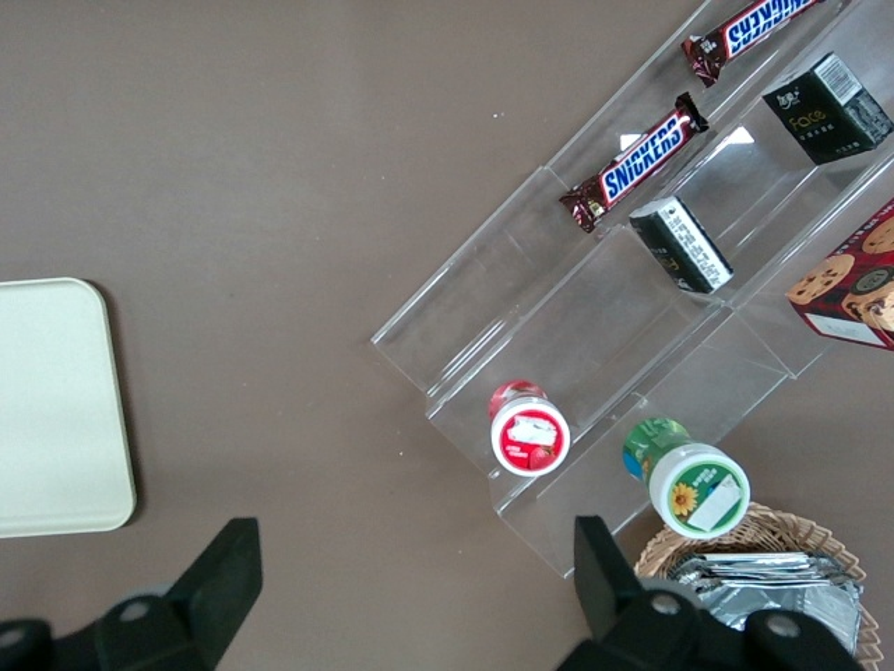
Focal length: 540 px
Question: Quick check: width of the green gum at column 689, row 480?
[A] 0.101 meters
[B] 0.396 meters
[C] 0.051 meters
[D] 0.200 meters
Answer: C

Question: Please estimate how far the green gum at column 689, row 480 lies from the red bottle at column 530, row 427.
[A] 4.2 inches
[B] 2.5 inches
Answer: A

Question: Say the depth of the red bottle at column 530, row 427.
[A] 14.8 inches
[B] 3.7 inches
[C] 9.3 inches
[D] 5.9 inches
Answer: A

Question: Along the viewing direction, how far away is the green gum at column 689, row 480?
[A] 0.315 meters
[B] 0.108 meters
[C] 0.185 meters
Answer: A

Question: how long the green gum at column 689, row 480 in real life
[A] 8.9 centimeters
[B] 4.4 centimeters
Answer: A

